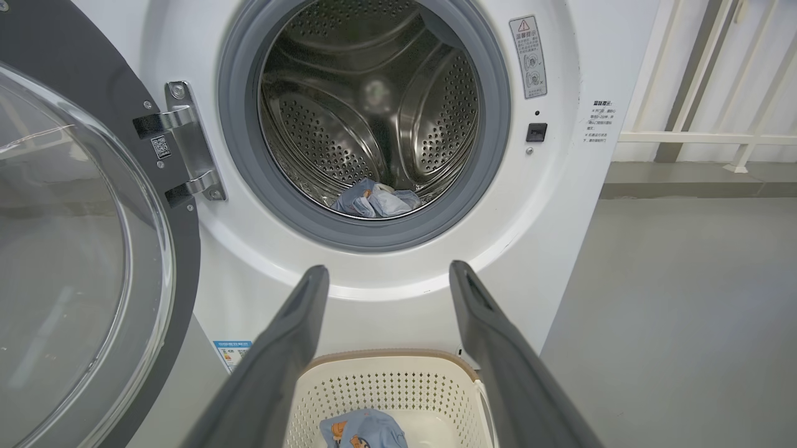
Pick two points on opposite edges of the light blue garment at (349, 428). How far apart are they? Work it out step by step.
Real size: about 11.7 cm
Edges: (320, 428), (400, 428)
Apparent size = 400 - 320 = 80 px
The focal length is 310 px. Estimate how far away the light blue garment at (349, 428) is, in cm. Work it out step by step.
Depth = focal length * real size / apparent size = 310 * 11.7 / 80 = 45.3 cm
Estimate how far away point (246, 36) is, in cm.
28.7
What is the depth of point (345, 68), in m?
0.597
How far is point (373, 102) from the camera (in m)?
0.631
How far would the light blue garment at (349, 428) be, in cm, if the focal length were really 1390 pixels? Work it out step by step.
Depth = focal length * real size / apparent size = 1390 * 11.7 / 80 = 203.3 cm
